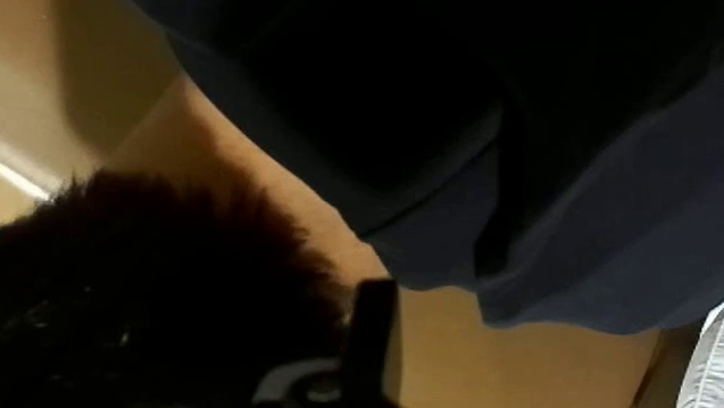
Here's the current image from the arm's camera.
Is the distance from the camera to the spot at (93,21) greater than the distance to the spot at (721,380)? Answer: nope
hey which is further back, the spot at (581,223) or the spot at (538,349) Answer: the spot at (538,349)
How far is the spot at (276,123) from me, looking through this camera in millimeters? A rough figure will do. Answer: 271 millimeters
